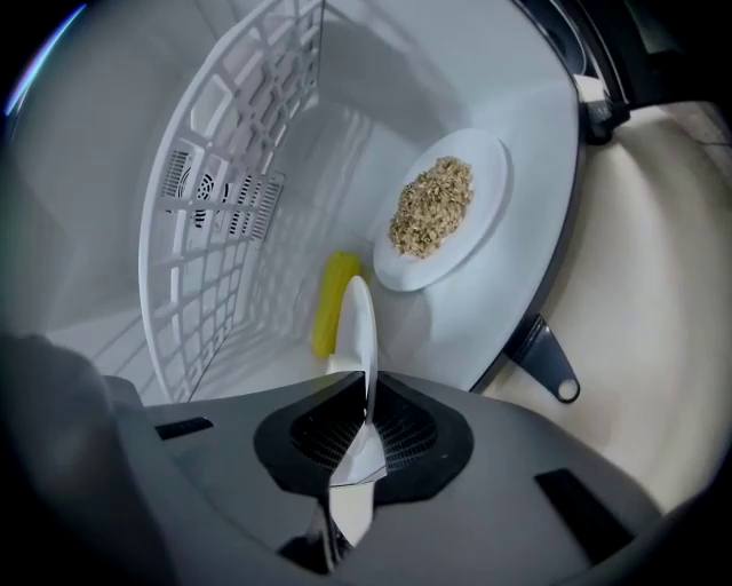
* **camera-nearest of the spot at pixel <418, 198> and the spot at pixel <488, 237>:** The spot at pixel <488, 237>
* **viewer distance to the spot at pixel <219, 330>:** 7.9 in
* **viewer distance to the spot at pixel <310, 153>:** 7.0 in
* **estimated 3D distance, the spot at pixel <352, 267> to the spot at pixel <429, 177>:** 5.0 in
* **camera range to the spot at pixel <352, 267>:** 8.2 in
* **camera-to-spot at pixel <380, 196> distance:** 8.4 in
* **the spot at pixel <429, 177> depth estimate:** 4.8 in
